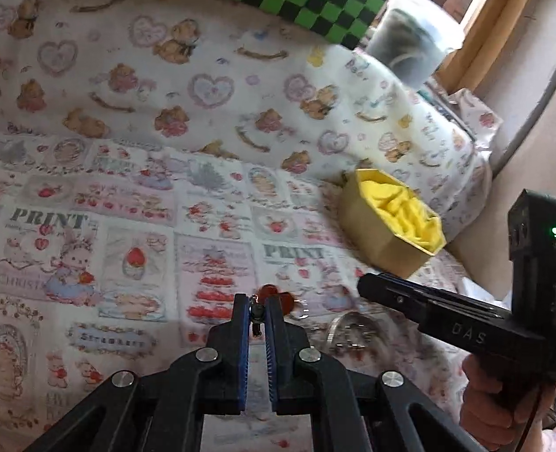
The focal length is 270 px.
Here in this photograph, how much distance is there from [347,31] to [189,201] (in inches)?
6.85

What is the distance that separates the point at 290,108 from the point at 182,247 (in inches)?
5.96

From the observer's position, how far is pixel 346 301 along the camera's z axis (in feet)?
0.64

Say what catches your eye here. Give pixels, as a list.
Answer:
- clear tub (408,39)
- small dark earring (255,315)

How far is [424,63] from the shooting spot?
22.3cm

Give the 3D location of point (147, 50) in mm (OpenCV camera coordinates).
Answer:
(-90, -128, 148)

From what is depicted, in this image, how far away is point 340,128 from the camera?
9.94 inches

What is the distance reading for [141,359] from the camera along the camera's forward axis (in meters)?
0.10

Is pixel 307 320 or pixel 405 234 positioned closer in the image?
pixel 307 320

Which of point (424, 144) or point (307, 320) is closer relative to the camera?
point (307, 320)

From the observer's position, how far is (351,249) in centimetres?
24.2

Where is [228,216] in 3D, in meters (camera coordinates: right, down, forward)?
(-0.036, -0.007, 0.197)

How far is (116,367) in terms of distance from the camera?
9.5 cm

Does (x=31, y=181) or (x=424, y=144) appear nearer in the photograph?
(x=31, y=181)

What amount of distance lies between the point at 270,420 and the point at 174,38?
245mm

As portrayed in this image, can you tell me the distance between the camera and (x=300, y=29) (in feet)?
0.55

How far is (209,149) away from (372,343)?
0.705 ft

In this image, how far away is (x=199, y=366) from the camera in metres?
0.07
